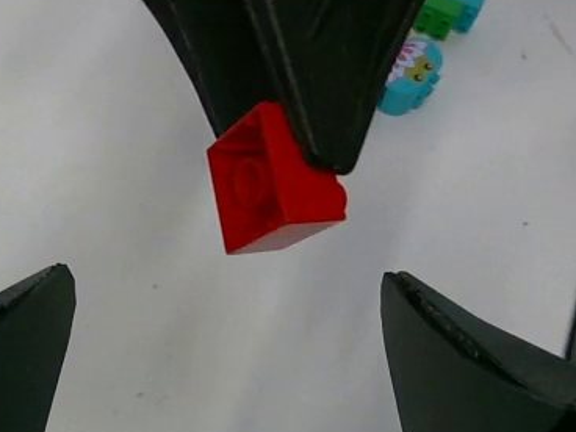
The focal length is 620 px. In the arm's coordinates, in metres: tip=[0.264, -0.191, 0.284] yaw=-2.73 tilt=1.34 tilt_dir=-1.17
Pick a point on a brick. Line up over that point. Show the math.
Brick: pixel (271, 177)
Where the gripper would land: (226, 425)
Error right in the image ≈ 0.010 m
Error up in the image ≈ 0.026 m
Image right, in the arm's axes = (cos(yaw), sin(yaw)) = (cos(-2.73), sin(-2.73)) = (-0.916, -0.400)
Image up, in the arm's axes = (-sin(yaw), cos(yaw)) = (0.400, -0.916)
Move = error right × image right + error up × image up = 0.010 × (-0.916, -0.400) + 0.026 × (0.400, -0.916) = (0.001, -0.028) m
Target = tip + move = (0.264, -0.191) + (0.001, -0.028) = (0.265, -0.219) m
Distance to move = √(0.001² + (-0.028)²) = 0.028 m
Already lined up (within 0.02 m)? 0.028 ≥ 0.02, so no
